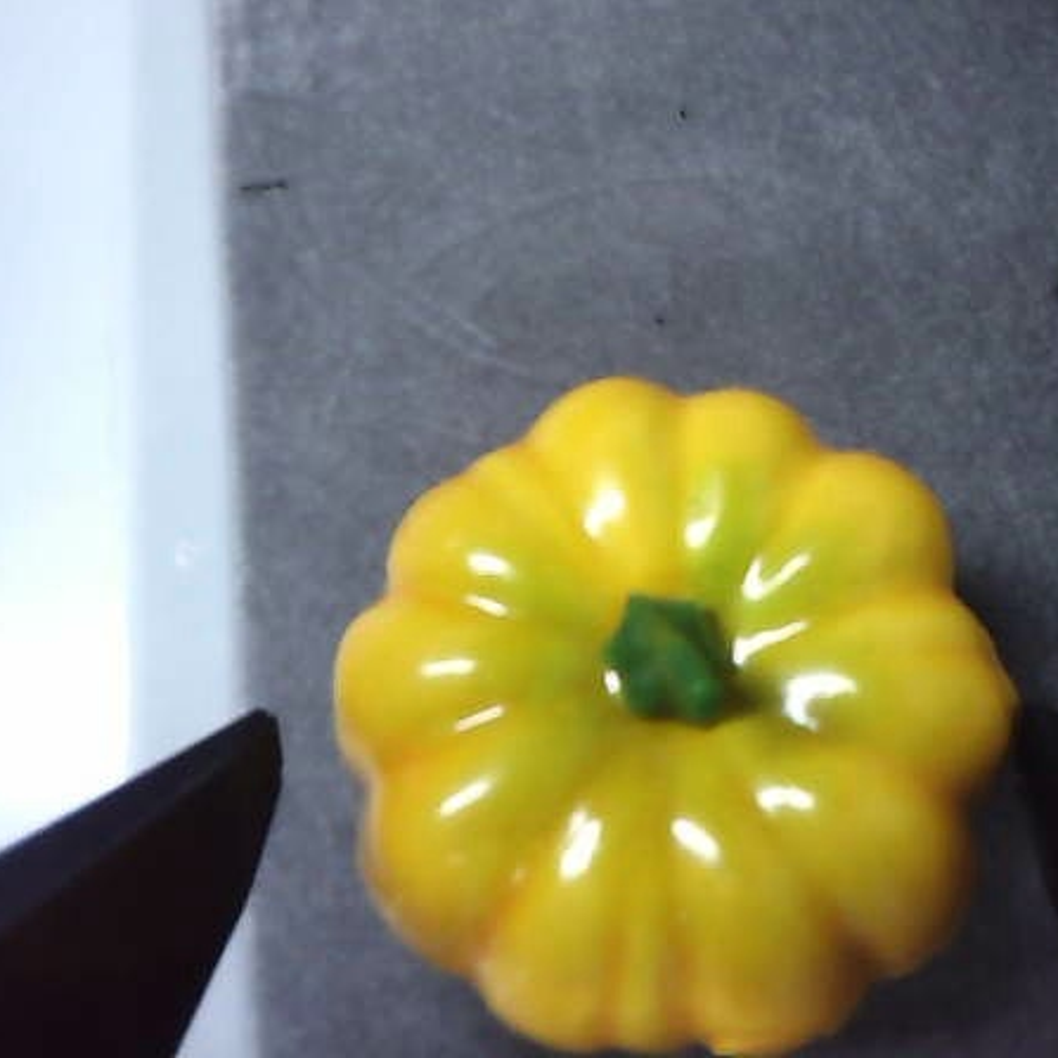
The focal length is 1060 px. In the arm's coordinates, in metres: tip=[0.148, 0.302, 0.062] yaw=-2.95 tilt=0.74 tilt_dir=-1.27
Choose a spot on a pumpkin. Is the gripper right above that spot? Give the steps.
Pumpkin: at (663, 713)
Spot straight below the gripper: (656, 742)
Offset right in the picture ≈ 0.002 m
Offset up in the picture ≈ 0.001 m
Picture right, in the arm's axes = (cos(yaw), sin(yaw)) = (cos(-2.95), sin(-2.95)) = (-0.982, -0.190)
Picture up, in the arm's axes = (-sin(yaw), cos(yaw)) = (0.190, -0.982)
Move = offset right · picture right + offset up · picture up = 0.002 · (-0.982, -0.190) + 0.001 · (0.190, -0.982) = (-0.002, -0.001) m
Target = tip + move = (0.148, 0.302) + (-0.002, -0.001) = (0.146, 0.301) m
Length of the move = √((-0.002)² + (-0.001)²) = 0.002 m
Lined up (within 0.02 m)? 0.002 < 0.02, so yes
